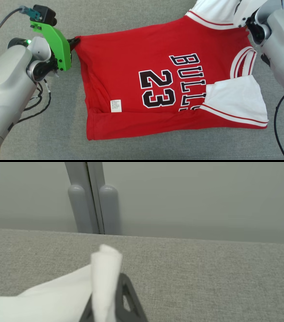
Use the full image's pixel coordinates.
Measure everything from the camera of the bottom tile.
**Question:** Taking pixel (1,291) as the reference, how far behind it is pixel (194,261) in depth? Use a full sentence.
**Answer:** Depth-wise, pixel (194,261) exceeds pixel (1,291) by 1.6 inches.

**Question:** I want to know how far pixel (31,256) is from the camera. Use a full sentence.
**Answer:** Pixel (31,256) lies at roughly 8.9 inches from the camera.

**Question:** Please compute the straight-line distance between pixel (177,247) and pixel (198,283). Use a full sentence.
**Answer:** distance from pixel (177,247) to pixel (198,283) is roughly 1.6 inches

